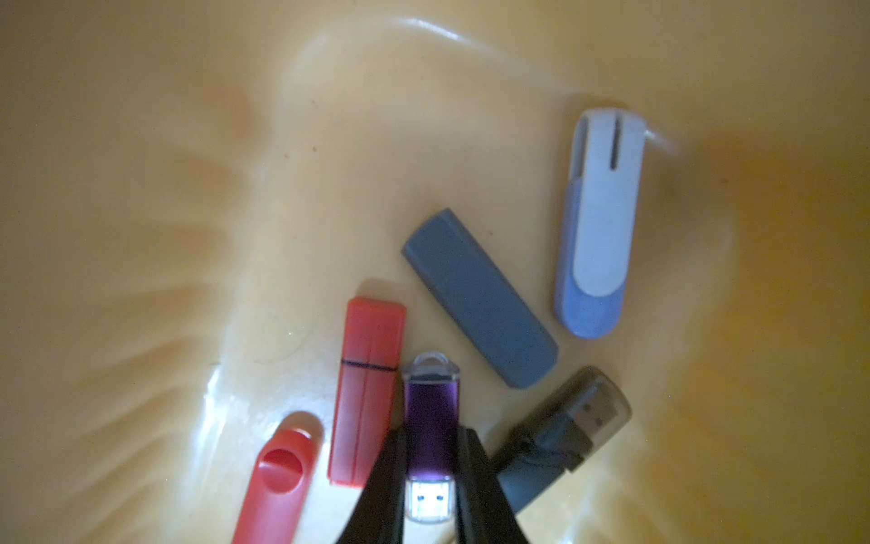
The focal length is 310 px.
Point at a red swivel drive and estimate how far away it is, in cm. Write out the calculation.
Position in the image: (276, 493)
Opposite edges: (250, 482), (305, 498)
Size in the image = √((305 - 250)² + (498 - 482)²) = 57 px
Actual size ≈ 1.7 cm
Depth = focal length · actual size / size in the image = 310 · 1.7 / 57 = 9.2 cm
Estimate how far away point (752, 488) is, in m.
0.074
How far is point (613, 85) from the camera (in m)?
0.081
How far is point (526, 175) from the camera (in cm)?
9.0
